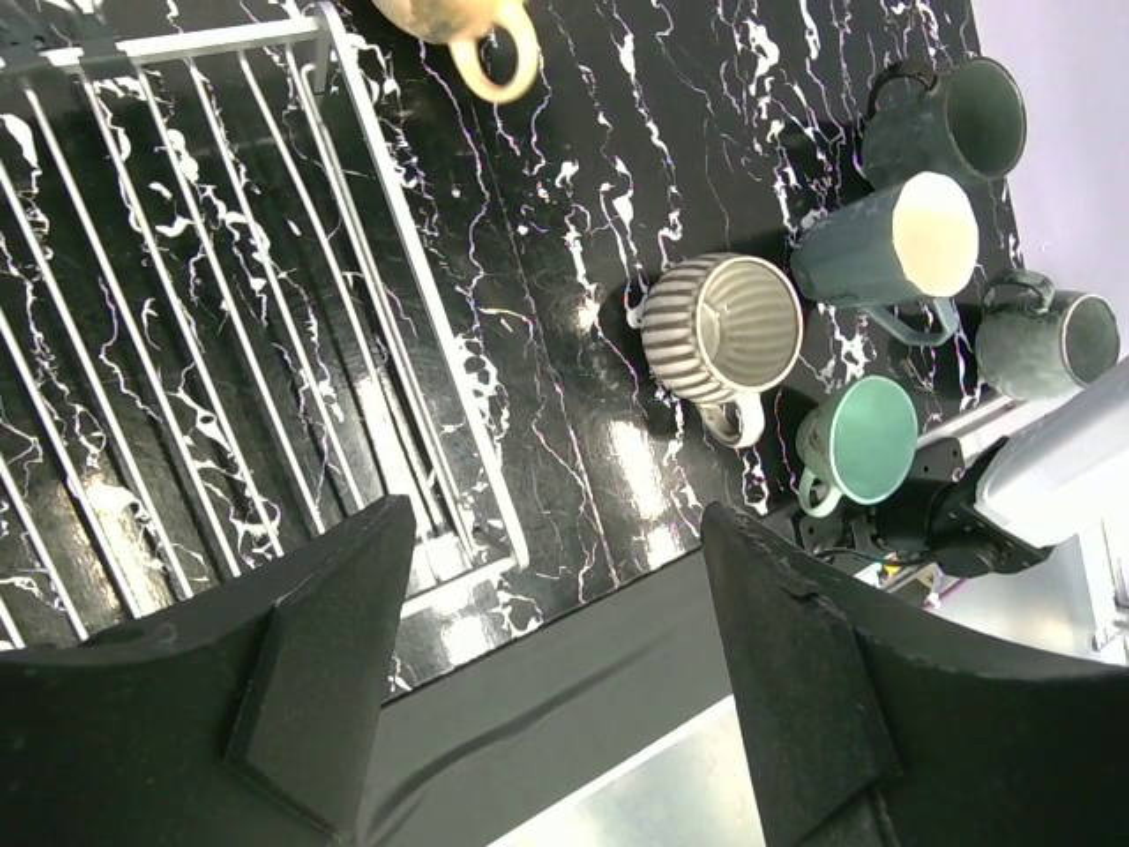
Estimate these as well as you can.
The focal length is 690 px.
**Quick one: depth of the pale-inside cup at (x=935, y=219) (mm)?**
~458mm

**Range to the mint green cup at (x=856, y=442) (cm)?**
~53.3cm

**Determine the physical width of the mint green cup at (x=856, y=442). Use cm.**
~9.1cm

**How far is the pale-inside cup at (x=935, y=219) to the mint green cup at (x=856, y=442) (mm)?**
~170mm

